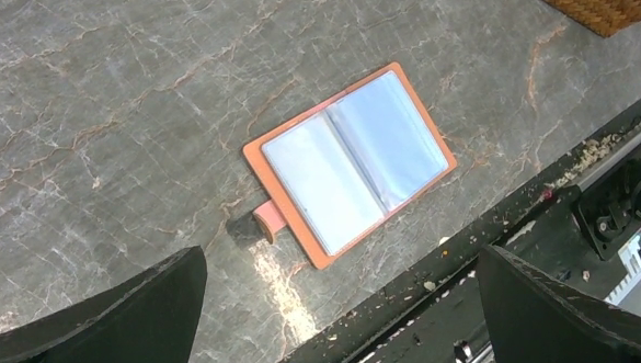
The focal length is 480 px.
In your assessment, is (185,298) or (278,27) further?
(278,27)

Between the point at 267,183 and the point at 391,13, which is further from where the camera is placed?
the point at 391,13

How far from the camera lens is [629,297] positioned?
0.47 metres

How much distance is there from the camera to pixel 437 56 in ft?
1.41

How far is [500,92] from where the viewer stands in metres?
0.45

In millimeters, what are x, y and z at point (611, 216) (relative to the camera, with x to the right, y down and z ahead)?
(299, 36, 466)

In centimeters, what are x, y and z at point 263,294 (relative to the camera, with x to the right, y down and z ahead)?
(-3.9, 7.8, 32.7)

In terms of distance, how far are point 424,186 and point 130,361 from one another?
31.7 cm

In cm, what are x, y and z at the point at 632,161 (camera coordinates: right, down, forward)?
(33.7, -2.2, 49.2)

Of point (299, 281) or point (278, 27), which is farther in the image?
point (278, 27)

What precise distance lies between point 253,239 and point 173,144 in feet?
0.27

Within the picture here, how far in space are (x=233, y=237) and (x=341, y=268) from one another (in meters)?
0.08

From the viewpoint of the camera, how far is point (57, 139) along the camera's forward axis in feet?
0.97

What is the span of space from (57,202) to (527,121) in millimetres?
408

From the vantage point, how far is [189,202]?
31.9cm

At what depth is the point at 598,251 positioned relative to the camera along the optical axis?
0.46 metres

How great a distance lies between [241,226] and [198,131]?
7.1 cm

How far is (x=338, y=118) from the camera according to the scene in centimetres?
36.9

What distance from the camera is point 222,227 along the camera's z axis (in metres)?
0.32

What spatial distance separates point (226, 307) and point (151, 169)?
0.336 ft

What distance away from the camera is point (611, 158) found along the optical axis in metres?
0.51

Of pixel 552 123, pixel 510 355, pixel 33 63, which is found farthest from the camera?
pixel 552 123

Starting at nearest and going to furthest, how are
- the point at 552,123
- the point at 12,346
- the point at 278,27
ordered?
the point at 12,346 < the point at 278,27 < the point at 552,123
